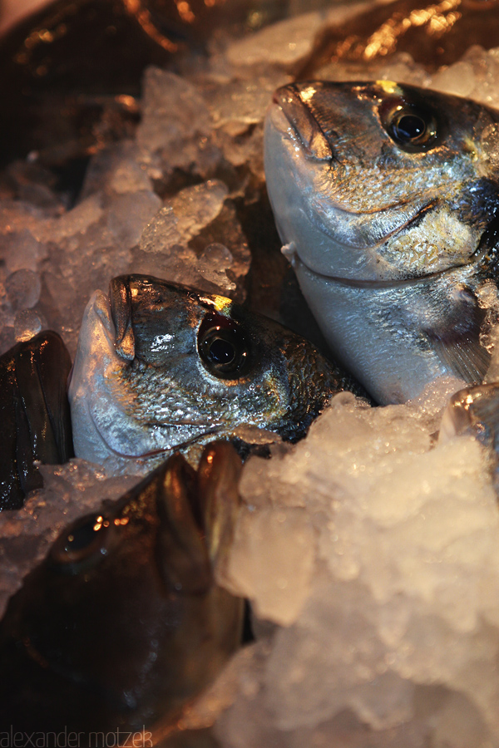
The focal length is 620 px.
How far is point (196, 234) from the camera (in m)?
0.225
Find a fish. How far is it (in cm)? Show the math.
Position in the image: (186, 375)
Endpoints: (71, 377), (341, 372)
Size in pixels = sqrt((341 - 71)^2 + (377 - 372)^2) = 270 px
Actual size: about 7.5 cm
Depth = focal length * actual size / size in pixels = 620 * 7.5 / 270 = 17.2 cm
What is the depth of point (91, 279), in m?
0.220
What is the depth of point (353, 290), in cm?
19.4
